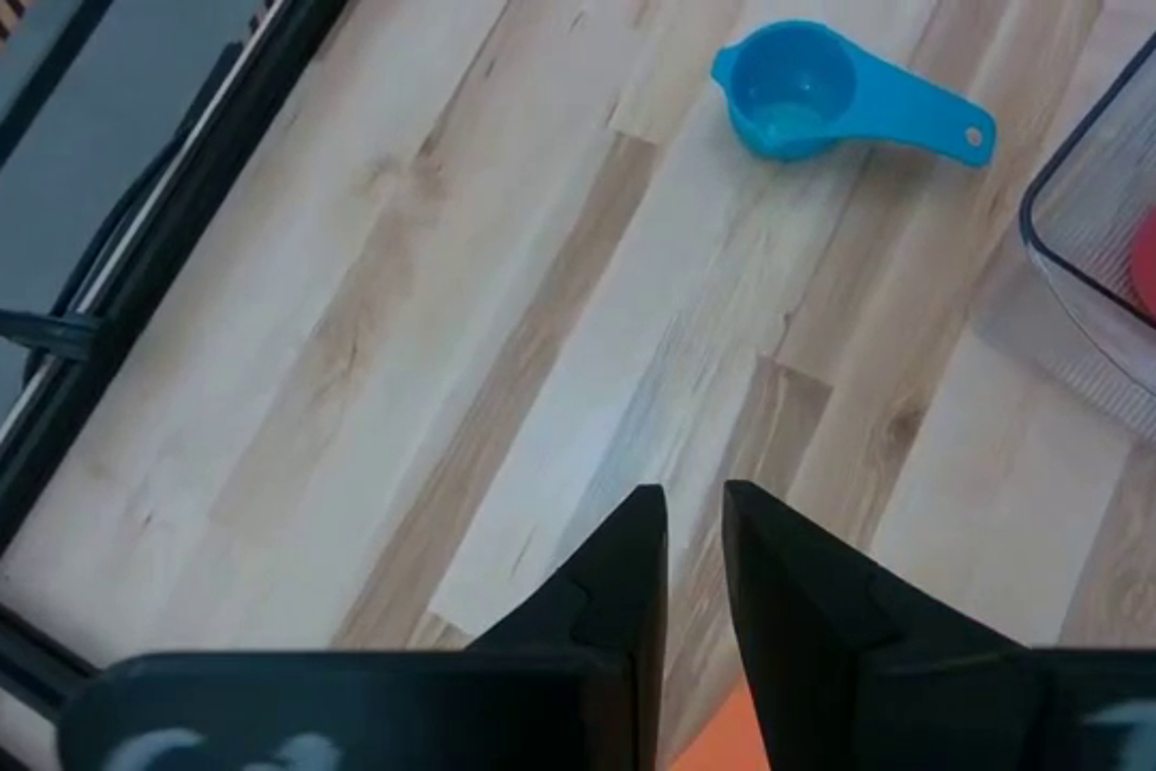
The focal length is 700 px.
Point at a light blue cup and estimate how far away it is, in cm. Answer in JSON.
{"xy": [793, 93], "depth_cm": 35.6}
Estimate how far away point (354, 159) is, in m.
0.40
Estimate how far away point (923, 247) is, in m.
0.35
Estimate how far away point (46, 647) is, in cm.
35.0
